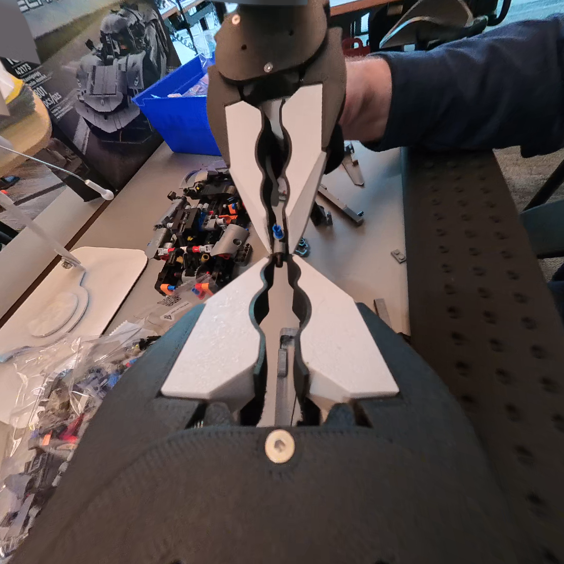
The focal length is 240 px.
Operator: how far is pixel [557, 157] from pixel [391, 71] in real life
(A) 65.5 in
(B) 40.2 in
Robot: (A) 65.5 in
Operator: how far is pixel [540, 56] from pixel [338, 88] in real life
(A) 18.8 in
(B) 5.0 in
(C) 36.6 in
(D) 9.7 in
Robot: (D) 9.7 in
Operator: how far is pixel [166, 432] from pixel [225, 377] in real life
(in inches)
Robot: 0.7 in
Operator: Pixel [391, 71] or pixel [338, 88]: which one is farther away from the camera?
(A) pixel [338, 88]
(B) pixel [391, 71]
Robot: (B) pixel [391, 71]
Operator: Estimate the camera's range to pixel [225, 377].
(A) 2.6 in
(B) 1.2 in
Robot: (A) 2.6 in
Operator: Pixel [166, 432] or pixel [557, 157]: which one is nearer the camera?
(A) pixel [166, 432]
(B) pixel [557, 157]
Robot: (A) pixel [166, 432]
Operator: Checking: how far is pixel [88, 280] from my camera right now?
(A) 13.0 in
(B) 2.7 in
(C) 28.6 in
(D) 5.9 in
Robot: (A) 13.0 in
